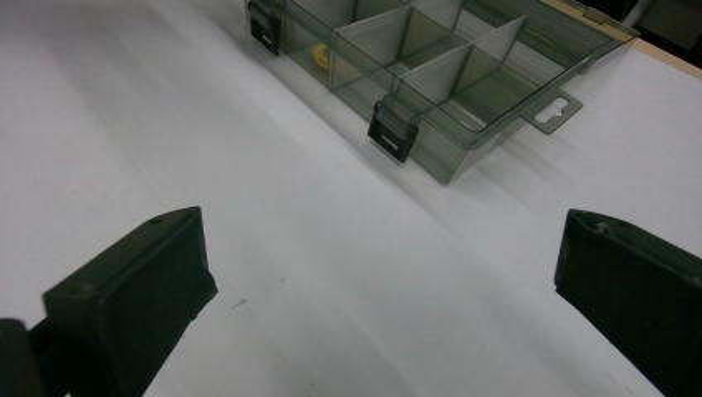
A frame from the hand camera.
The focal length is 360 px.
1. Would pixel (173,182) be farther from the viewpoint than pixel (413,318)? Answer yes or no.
Yes
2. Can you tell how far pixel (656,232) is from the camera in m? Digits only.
0.197
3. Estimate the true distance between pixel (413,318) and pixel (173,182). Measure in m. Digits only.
0.129
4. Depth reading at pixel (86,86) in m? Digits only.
0.204
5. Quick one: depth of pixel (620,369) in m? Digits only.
0.150
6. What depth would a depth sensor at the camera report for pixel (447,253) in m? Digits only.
0.172
